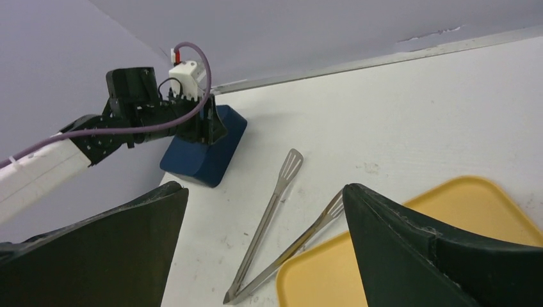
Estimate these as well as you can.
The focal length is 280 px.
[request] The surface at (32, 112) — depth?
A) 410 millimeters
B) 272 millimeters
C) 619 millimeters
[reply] C) 619 millimeters
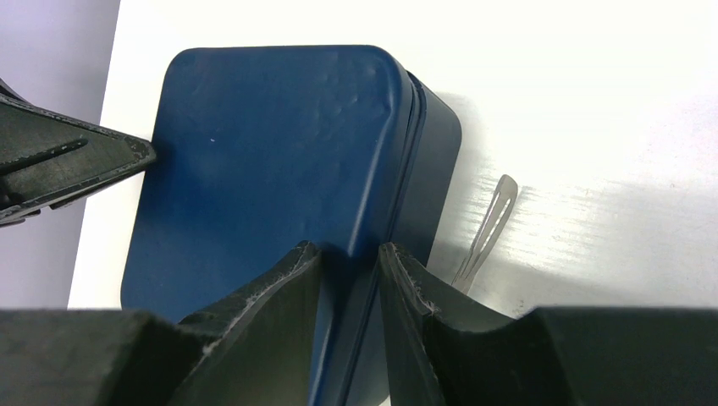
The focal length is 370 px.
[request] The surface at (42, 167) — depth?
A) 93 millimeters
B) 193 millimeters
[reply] B) 193 millimeters
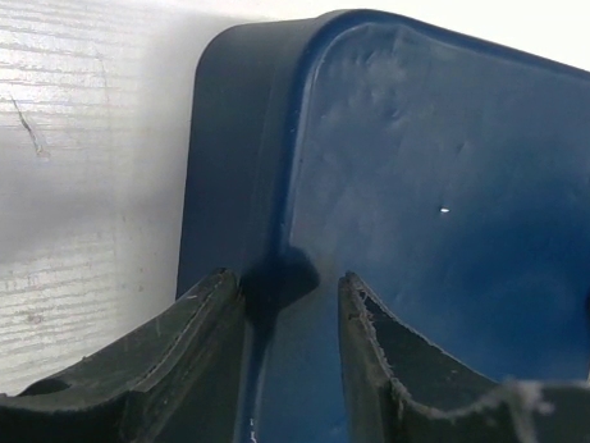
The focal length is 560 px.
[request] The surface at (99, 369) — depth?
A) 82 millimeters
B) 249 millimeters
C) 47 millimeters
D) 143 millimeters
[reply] A) 82 millimeters
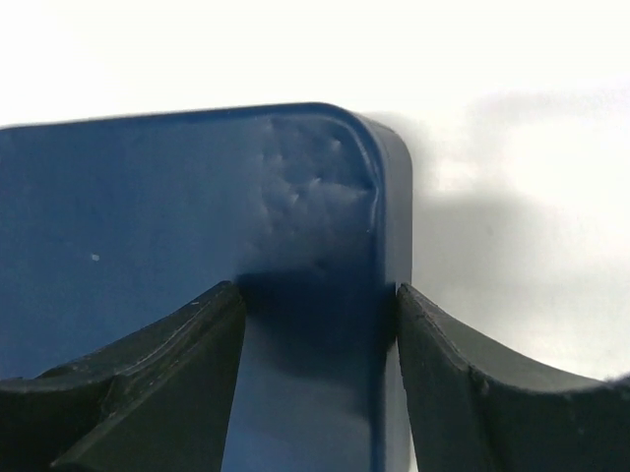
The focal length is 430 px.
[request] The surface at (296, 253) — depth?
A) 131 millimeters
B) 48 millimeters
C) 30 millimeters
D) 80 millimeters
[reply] A) 131 millimeters
